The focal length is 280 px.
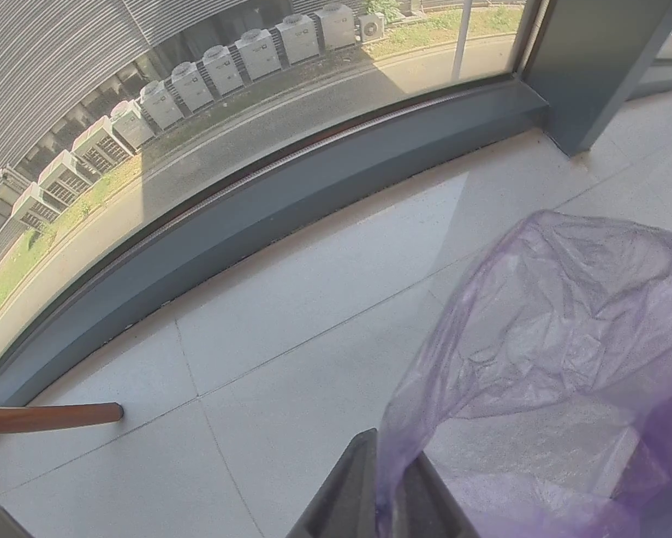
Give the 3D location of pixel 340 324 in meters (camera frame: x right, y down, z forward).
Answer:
(0.005, 0.064, 0.326)

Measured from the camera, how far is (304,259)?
368 millimetres

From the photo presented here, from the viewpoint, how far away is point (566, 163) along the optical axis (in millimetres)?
364

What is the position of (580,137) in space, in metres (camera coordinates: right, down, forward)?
(0.356, -0.206, 0.312)

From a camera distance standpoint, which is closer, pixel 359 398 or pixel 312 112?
pixel 359 398

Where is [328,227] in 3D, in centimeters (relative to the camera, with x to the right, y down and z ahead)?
(-1.0, -5.6, 38.2)

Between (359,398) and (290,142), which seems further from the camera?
(290,142)

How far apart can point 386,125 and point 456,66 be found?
17.1cm

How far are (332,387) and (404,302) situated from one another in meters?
0.13

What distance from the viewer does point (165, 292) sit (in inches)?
14.26

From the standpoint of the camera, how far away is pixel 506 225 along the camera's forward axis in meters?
0.34

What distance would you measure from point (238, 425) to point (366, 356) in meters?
0.17

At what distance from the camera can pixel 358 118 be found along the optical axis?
0.39 meters

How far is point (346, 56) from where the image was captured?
13.44 inches

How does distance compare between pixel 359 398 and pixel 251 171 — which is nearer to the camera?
pixel 359 398

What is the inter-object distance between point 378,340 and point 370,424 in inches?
3.67

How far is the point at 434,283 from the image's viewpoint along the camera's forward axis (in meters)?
0.33

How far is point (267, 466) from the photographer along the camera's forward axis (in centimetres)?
27.3

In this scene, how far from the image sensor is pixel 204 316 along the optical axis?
35.7 centimetres

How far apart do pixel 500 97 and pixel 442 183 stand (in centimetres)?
18.3

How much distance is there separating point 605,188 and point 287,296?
20.80 inches
